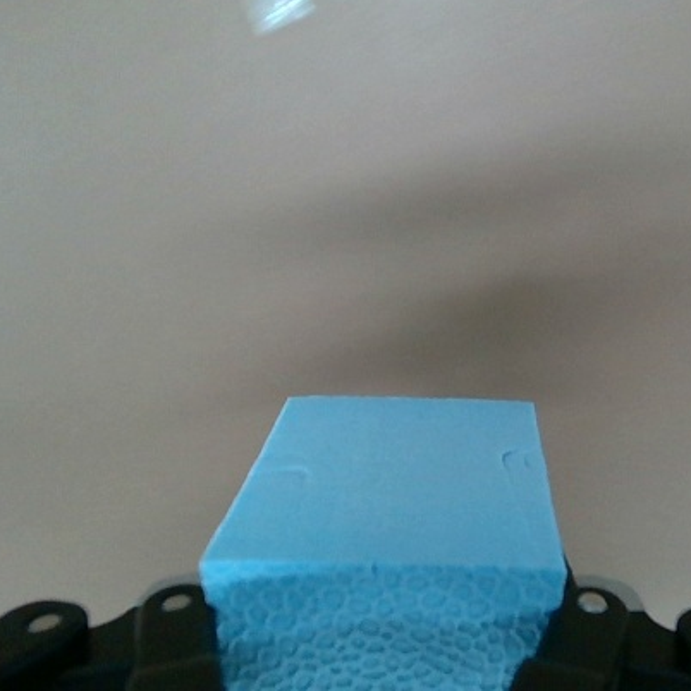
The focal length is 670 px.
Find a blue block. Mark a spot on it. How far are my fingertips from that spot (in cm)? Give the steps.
Where the fingertips would meet: pixel (403, 537), depth ≈ 16.4 cm
Blue block: pixel (384, 554), depth ≈ 11.7 cm
Forward = object depth - fingertip depth = 11.7 - 16.4 = -4.7 cm
Right of the fingertips ≈ 0.0 cm
Down from the fingertips ≈ -1.5 cm
Straight-line distance = √(forward² + right² + down²) = √((-4.7)² + 0.0² + (-1.5)²) = 4.9 cm
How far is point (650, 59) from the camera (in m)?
0.315
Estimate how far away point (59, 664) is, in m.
0.102
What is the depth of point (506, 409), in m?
0.174
